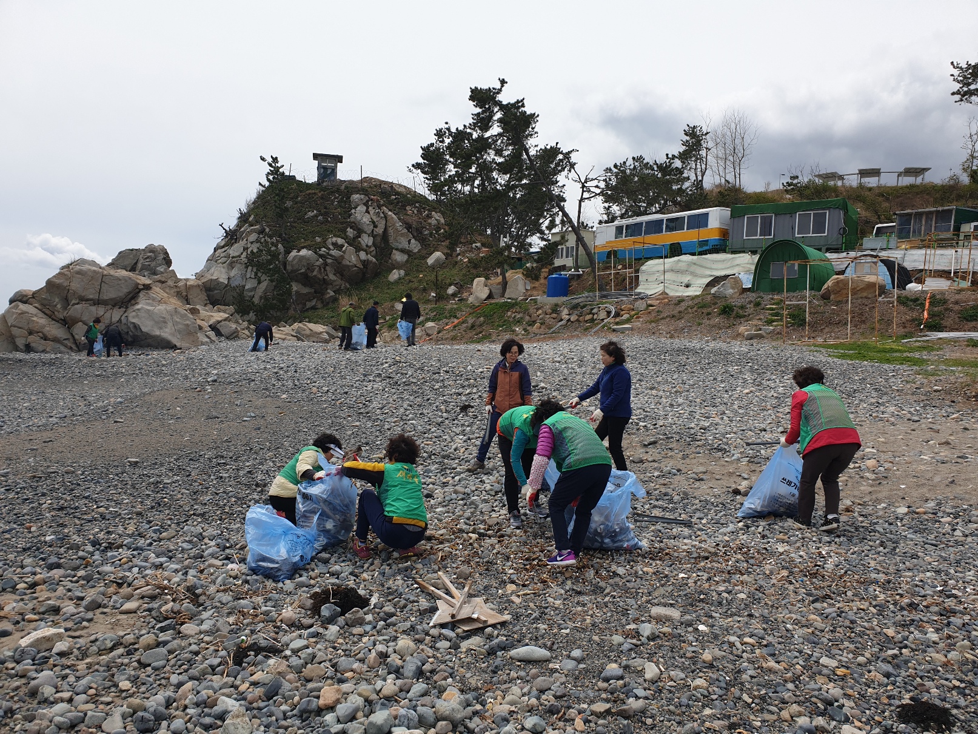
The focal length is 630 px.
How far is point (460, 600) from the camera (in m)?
5.039
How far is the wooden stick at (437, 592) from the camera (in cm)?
530.9
